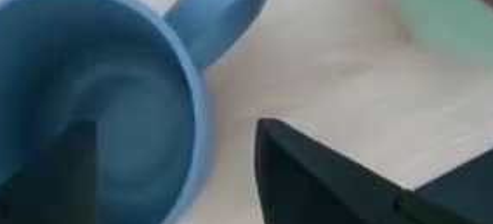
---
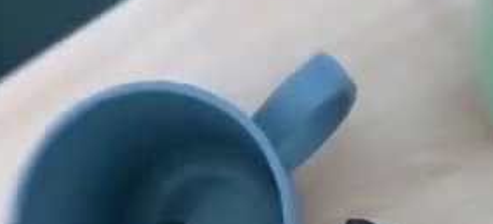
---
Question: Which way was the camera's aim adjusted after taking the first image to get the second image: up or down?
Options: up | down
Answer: up

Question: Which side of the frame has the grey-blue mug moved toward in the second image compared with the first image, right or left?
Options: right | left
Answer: right

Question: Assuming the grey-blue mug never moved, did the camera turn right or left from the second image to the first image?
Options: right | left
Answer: right

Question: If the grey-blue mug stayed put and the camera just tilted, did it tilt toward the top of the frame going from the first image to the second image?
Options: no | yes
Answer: yes

